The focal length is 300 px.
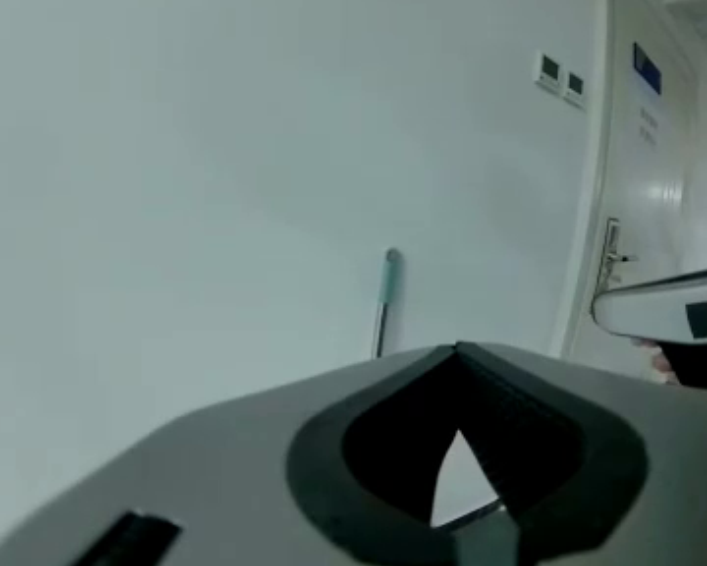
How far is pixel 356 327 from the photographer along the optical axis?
0.579 meters

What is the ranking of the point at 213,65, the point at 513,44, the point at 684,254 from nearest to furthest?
1. the point at 213,65
2. the point at 513,44
3. the point at 684,254

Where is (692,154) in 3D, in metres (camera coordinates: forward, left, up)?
(0.794, -1.774, 0.575)

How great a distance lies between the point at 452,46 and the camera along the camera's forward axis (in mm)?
431

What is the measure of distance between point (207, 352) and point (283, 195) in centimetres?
29.4

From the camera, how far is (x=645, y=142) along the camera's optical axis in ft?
2.130

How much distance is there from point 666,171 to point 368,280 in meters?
1.374

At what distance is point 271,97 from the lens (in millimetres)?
415

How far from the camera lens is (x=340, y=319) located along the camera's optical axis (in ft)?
1.860

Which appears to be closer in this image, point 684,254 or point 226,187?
point 226,187

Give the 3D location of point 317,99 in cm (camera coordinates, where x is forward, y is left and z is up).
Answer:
(42.9, 7.5, 28.6)

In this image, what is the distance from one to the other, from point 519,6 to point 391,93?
1.406 ft

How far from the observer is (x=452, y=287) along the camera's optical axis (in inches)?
24.00

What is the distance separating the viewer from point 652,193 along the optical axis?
743mm

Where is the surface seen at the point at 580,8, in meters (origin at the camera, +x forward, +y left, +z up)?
(0.428, -0.603, 0.769)

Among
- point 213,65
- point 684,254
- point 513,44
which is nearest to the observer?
point 213,65

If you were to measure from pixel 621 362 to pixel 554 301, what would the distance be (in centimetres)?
74.9

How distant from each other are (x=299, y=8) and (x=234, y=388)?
2.133 ft

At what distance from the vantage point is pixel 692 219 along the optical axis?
94.3 cm

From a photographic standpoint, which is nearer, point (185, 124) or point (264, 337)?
point (185, 124)

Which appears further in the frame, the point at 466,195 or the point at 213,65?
the point at 466,195

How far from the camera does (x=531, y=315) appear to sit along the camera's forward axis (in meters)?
0.711

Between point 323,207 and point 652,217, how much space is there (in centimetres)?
128.1
